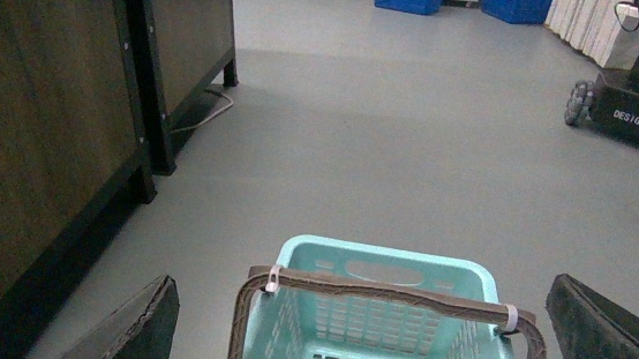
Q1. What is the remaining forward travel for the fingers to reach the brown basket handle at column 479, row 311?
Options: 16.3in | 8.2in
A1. 8.2in

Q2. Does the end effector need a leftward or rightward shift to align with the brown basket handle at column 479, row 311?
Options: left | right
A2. right

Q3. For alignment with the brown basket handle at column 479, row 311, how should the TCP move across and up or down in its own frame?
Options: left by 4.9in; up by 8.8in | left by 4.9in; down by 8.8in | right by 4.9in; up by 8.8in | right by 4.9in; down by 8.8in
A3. right by 4.9in; down by 8.8in

